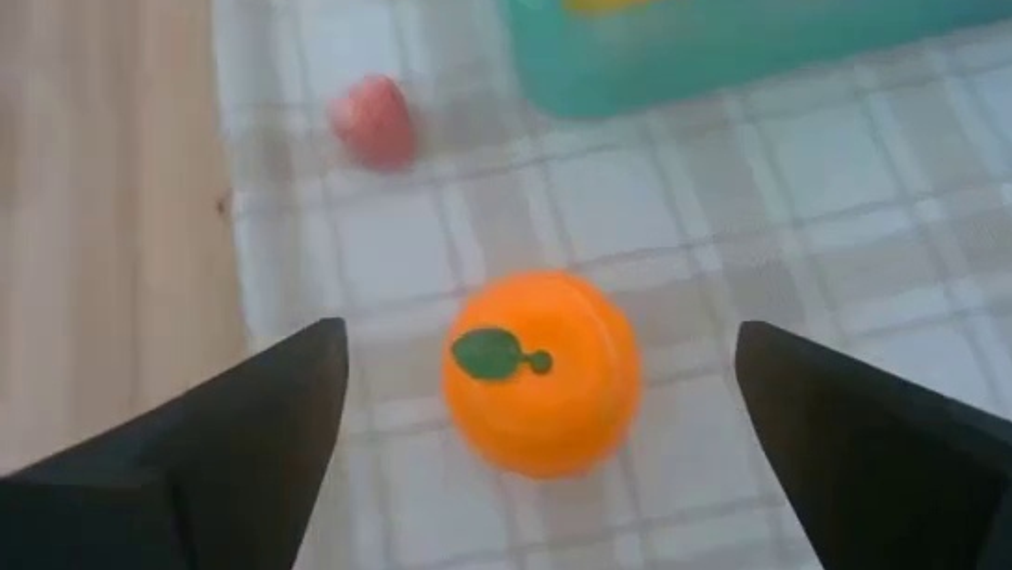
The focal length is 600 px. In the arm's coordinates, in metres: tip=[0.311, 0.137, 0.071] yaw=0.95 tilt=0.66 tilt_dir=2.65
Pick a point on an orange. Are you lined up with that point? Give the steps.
Orange: at (541, 372)
Going straight down, the gripper lands at: (553, 373)
Offset right in the image ≈ -0.004 m
Offset up in the image ≈ 0.000 m
Image right, in the arm's axes = (cos(yaw), sin(yaw)) = (cos(0.95), sin(0.95)) = (0.582, 0.813)
Image up, in the arm's axes = (-sin(yaw), cos(yaw)) = (-0.813, 0.582)
Move = offset right × image right + offset up × image up = -0.004 × (0.582, 0.813) + 0.000 × (-0.813, 0.582) = (-0.002, -0.003) m
Target = tip + move = (0.311, 0.137) + (-0.002, -0.003) = (0.309, 0.134) m
Distance to move = √((-0.002)² + (-0.003)²) = 0.004 m
Lined up (within 0.02 m)? 0.004 < 0.02, so yes
